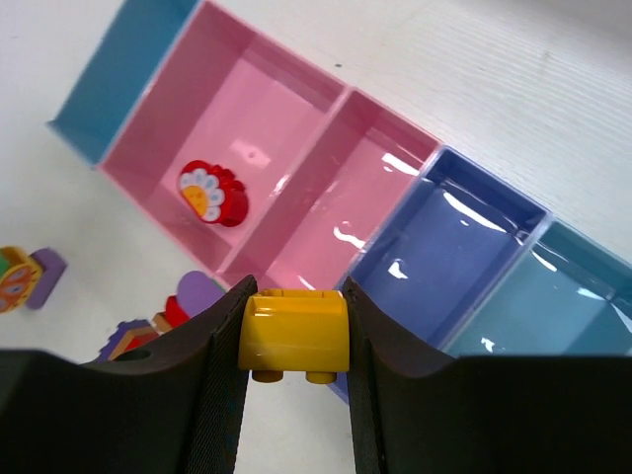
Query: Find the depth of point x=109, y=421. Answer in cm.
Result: 4.7 cm.
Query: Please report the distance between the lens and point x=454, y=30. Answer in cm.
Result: 31.4 cm.
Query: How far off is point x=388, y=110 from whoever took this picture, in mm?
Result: 251 mm.
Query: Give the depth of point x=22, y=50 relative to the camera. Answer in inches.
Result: 18.7 in.
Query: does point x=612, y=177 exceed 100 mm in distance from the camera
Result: Yes.
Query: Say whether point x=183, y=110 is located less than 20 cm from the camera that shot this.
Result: No.
